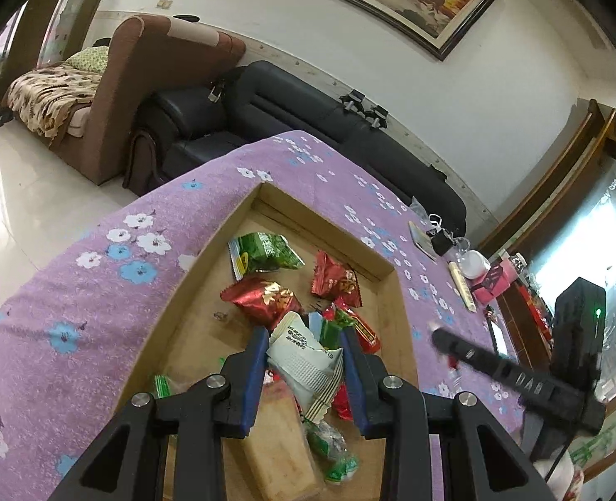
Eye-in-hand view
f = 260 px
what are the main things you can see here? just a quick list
snack packets, a shallow box, a table, sofas, a framed picture, a gripper

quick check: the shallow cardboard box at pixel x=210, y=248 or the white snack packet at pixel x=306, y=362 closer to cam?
The white snack packet

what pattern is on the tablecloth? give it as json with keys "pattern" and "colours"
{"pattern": "flowers", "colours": ["white", "blue"]}

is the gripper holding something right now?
yes, it's got a small whitish packet between its fingers.

